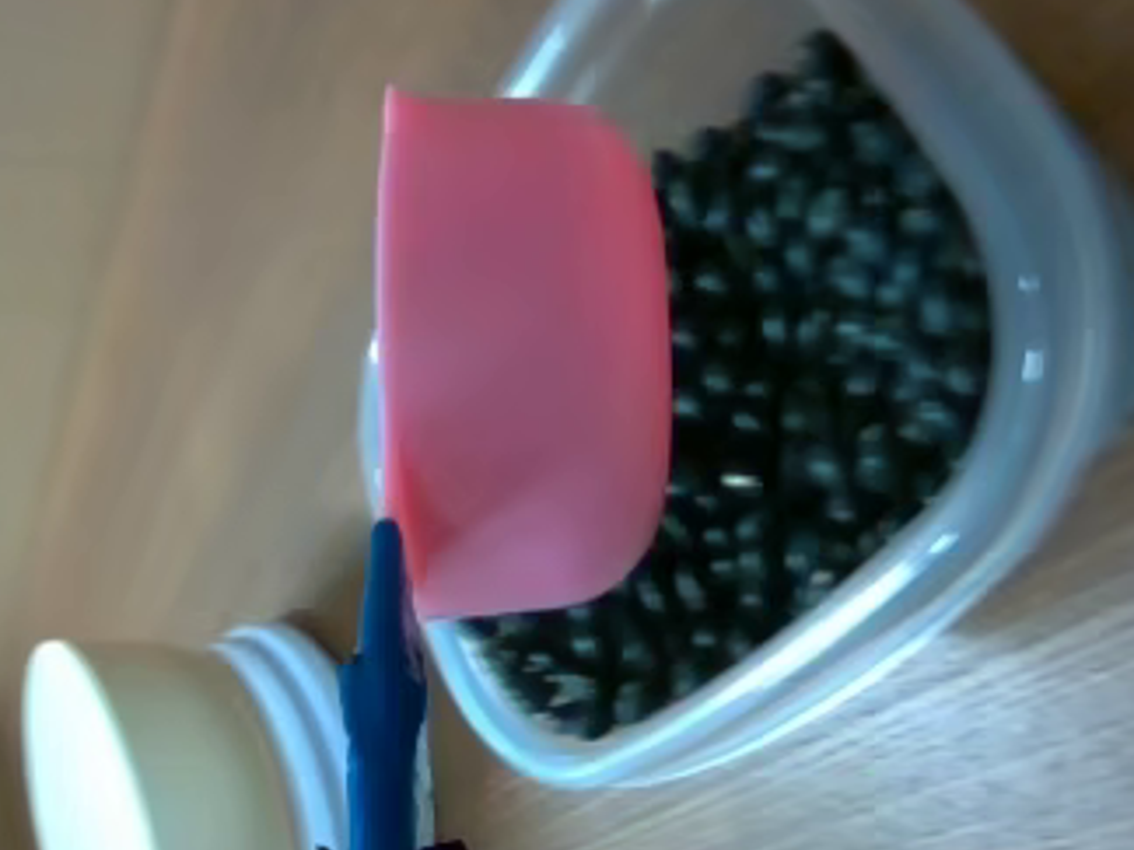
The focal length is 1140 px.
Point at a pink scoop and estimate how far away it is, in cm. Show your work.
Pixel: (523, 267)
Edge pixels: (379, 353), (666, 353)
Apparent size = 666 − 379 = 287 px
True size ≈ 3.4 cm
Depth = focal length × true size ÷ apparent size = 1140 × 3.4 ÷ 287 = 13.5 cm
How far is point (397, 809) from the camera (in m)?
0.082
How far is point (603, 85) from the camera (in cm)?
20.4
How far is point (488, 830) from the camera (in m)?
0.391
